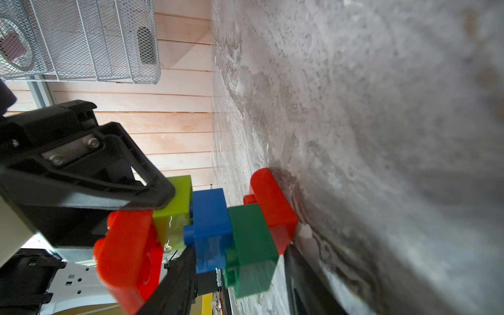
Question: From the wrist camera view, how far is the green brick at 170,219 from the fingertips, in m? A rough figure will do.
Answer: approx 0.04m

